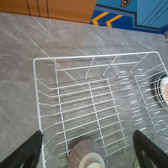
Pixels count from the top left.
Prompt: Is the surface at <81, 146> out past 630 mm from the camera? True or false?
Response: false

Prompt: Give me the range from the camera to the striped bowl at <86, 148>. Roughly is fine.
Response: ~253 mm

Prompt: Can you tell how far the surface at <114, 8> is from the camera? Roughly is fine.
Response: ~440 mm

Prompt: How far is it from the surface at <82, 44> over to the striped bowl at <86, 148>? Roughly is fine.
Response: ~365 mm

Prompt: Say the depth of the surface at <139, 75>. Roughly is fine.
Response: ~446 mm

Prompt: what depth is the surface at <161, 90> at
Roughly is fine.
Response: ~413 mm

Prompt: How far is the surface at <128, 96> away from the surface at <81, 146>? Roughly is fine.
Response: ~269 mm

